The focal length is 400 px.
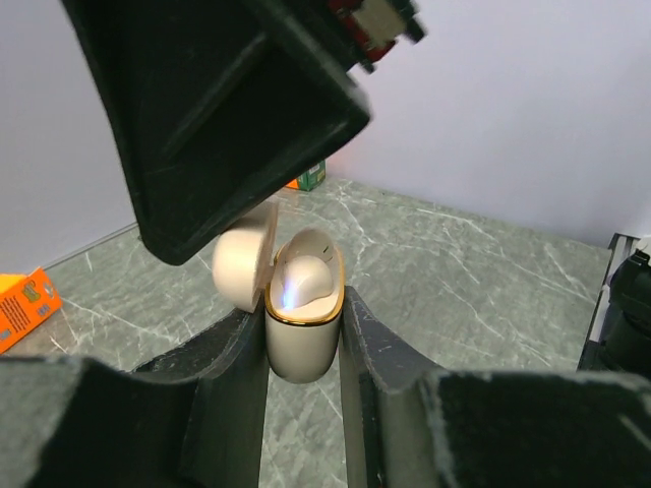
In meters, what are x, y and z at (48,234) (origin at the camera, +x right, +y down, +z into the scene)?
(-0.455, -0.020, 0.650)

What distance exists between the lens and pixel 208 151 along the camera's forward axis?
0.10 metres

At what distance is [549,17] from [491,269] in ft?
1.21

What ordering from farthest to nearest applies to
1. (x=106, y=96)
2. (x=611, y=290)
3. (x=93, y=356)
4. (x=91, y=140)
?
(x=91, y=140) → (x=93, y=356) → (x=611, y=290) → (x=106, y=96)

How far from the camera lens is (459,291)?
0.54 metres

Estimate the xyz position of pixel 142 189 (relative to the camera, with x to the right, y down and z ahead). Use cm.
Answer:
(-4.8, -1.5, 10.5)

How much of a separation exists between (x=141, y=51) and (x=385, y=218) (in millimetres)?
655

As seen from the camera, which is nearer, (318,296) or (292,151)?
(292,151)

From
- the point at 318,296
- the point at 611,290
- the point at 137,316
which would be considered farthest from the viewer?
the point at 137,316

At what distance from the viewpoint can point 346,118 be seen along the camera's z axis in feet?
0.26

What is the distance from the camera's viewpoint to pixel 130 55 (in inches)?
3.33

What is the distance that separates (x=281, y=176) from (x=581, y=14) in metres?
0.65

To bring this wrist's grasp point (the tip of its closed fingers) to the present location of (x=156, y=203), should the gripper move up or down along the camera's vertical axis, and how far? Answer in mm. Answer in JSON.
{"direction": "up", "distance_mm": 29}

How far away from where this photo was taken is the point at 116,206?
72.7 cm

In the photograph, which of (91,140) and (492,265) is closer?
(492,265)

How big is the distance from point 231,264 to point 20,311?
1.759 feet

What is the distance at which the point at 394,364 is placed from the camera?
0.08m

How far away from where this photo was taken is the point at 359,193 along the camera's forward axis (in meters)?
0.81

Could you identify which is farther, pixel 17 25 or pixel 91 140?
pixel 91 140

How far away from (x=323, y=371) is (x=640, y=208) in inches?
27.09

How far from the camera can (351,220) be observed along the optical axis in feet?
2.36

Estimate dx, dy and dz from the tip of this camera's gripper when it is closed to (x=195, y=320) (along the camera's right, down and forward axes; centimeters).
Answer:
(-16.2, 7.9, 37.1)

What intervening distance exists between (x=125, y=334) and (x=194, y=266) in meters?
0.15

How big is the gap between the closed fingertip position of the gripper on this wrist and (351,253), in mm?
486

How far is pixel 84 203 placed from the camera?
68.2cm

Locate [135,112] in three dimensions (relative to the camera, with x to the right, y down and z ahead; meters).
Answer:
(-0.044, -0.031, 0.092)

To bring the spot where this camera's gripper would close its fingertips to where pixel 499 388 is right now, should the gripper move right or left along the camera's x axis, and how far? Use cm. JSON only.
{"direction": "right", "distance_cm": 2.1}
